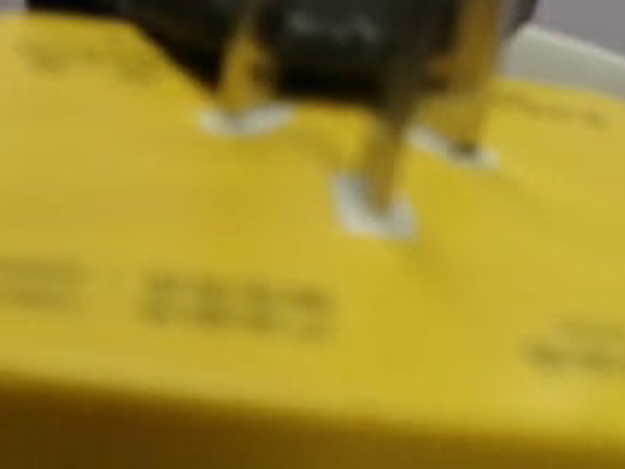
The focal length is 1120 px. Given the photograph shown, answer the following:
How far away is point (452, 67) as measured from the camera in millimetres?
76

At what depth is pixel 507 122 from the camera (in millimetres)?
84

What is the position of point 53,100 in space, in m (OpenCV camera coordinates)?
(-0.016, -0.009, 0.070)

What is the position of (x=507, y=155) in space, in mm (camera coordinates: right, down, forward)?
(13, -5, 77)

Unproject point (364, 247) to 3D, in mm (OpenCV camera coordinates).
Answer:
(3, 1, 58)

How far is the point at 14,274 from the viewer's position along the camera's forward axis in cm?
4.8

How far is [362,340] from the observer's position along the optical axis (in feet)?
0.159

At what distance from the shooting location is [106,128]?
67mm

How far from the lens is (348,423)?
0.144ft

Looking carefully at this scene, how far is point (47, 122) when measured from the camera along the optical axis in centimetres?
6.7

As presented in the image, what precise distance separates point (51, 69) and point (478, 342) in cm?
4.1

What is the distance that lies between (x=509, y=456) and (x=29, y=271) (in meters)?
0.022

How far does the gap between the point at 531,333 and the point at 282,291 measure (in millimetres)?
12

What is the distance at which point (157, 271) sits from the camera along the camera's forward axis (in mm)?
50

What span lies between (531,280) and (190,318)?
1.9cm

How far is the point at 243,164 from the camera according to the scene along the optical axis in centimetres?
6.5

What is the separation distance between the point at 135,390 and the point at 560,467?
0.018 meters
